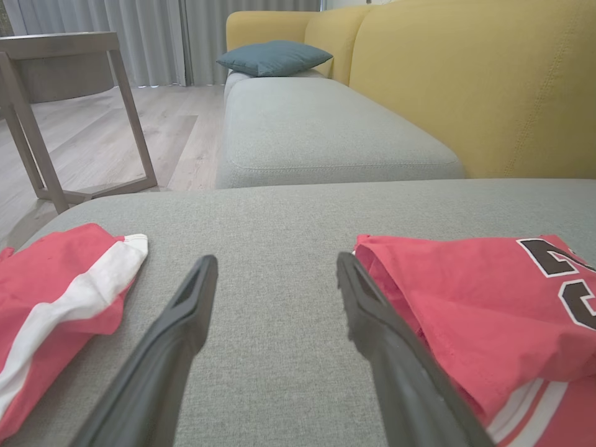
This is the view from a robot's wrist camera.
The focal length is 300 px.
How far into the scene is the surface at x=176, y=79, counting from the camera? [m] approximately 3.355 metres
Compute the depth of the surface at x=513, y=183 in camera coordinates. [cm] approximately 51.6 centimetres
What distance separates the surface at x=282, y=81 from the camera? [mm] approximately 1402 millimetres
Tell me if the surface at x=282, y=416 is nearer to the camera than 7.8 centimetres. no
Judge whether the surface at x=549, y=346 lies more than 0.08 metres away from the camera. yes
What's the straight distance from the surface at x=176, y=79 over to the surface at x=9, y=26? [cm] approximately 148.0 centimetres
